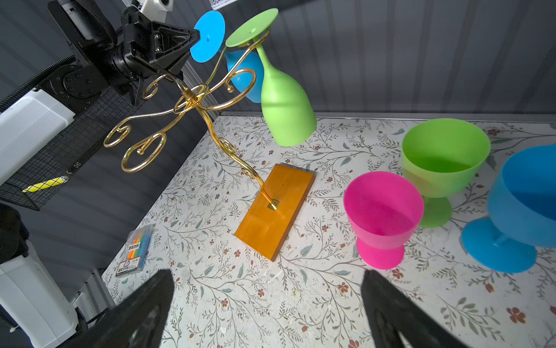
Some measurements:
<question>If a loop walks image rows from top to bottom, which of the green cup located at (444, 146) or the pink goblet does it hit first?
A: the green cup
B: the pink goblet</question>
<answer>A: the green cup</answer>
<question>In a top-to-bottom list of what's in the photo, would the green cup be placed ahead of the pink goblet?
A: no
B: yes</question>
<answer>B: yes</answer>
